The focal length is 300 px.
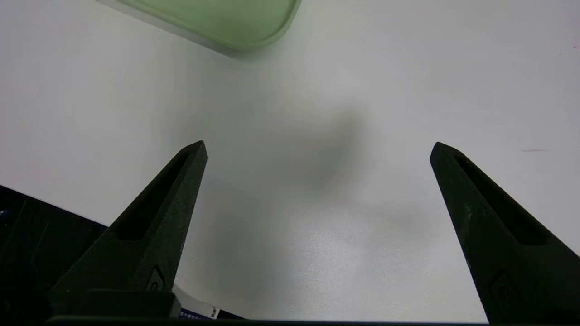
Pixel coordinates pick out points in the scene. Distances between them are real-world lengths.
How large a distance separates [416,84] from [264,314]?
7.73 inches

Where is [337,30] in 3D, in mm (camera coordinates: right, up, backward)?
(32, 97, -210)

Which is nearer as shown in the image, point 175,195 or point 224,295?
point 175,195

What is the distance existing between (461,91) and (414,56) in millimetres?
43

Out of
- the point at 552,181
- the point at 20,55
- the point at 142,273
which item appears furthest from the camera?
the point at 552,181

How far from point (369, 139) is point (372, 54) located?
0.062 m

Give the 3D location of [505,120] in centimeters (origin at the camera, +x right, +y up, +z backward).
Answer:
(15.9, 3.3, -21.7)

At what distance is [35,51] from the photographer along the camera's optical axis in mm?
197

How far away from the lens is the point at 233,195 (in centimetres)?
20.4

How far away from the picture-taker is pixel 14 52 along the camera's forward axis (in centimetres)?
19.7

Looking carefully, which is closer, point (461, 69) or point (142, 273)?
point (142, 273)

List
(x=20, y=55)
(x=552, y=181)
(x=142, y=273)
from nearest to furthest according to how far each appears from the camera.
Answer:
(x=142, y=273), (x=20, y=55), (x=552, y=181)

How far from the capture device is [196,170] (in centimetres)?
10.9

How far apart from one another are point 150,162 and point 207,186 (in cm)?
4.2

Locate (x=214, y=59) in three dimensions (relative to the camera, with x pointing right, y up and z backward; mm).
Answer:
(-54, 73, -205)

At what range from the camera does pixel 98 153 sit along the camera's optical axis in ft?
0.652

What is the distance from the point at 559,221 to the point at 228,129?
0.254 meters

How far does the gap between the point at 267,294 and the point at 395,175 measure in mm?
124

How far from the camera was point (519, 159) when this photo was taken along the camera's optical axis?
21.7cm

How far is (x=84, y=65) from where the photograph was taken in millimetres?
199

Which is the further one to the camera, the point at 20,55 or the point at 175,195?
the point at 20,55

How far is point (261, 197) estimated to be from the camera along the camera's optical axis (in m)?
0.205

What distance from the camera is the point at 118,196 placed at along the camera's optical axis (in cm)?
19.9
